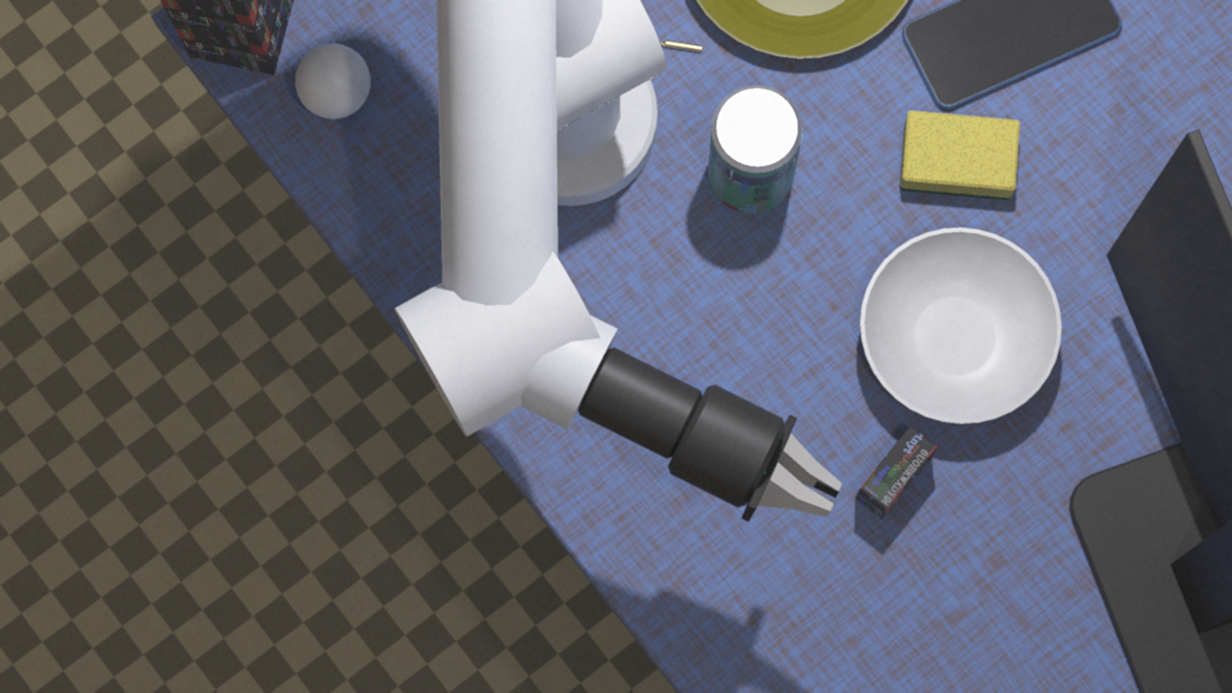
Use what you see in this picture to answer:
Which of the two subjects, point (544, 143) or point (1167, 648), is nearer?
point (544, 143)

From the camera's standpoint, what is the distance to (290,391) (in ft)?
9.921

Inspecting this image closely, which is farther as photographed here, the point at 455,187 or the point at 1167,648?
the point at 1167,648

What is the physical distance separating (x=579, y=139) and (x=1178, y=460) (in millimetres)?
506

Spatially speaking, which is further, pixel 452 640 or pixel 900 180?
pixel 452 640

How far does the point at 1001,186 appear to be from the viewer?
206.9 cm

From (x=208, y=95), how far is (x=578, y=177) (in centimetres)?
112.6

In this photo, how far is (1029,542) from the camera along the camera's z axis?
204.2 cm

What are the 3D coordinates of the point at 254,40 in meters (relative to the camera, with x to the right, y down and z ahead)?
(-0.270, -0.228, 2.048)

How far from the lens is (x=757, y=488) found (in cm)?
183.9

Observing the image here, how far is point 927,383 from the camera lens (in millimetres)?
2062

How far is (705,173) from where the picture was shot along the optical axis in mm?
2106

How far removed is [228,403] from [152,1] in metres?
0.477

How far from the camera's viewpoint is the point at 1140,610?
2021 millimetres

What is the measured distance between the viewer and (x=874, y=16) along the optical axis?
6.931 ft

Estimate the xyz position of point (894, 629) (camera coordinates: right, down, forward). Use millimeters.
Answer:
(206, 210, 2030)

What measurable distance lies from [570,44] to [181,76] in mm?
1316

